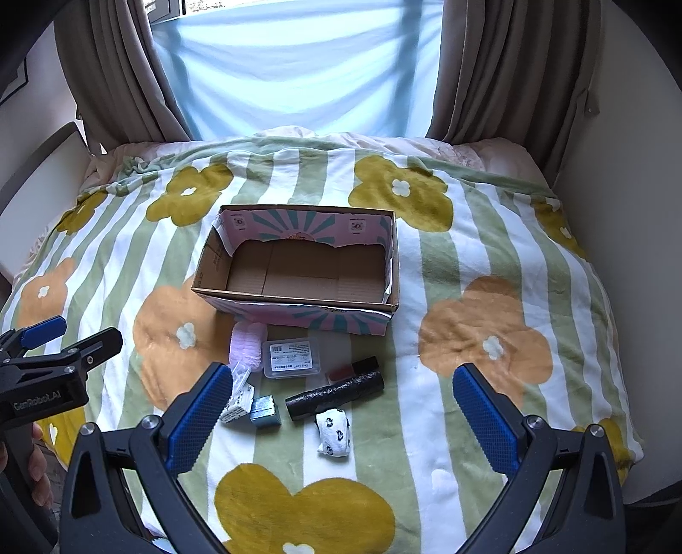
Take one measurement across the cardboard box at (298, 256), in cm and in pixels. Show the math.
Physical span ≈ 20.6 cm
Edges: (293, 325), (302, 205)
Span in pixels = √((302 − 293)² + (325 − 205)²) = 120 px
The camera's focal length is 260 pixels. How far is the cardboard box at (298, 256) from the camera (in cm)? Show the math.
Depth = focal length × physical span ÷ span in pixels = 260 × 20.6 ÷ 120 = 44.6 cm
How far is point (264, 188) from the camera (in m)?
0.603
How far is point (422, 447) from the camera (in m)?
0.317
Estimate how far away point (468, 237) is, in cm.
49.2
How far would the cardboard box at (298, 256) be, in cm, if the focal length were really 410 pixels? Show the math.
Depth = focal length × physical span ÷ span in pixels = 410 × 20.6 ÷ 120 = 70.4 cm
